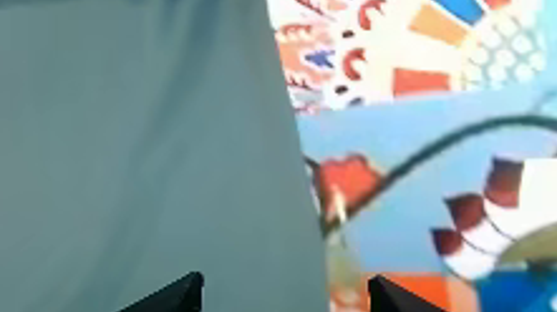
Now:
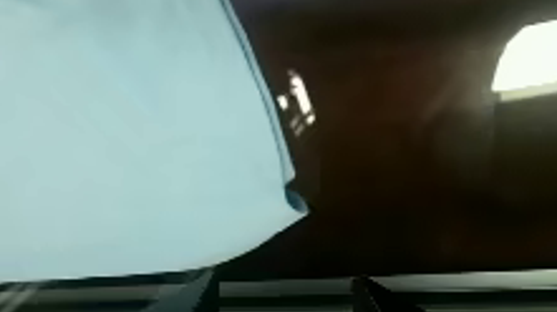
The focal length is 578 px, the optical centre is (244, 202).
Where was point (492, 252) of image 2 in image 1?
out of view
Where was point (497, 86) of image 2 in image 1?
out of view
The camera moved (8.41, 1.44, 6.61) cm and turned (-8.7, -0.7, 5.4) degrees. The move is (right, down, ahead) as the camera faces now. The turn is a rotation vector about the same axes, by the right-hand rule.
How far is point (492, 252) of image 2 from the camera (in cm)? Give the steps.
In image 1: out of view, so can't triangulate
Estimated depth ≈ 32.1 cm
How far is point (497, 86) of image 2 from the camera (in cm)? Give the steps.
In image 1: out of view, so can't triangulate
Estimated depth ≈ 27.1 cm
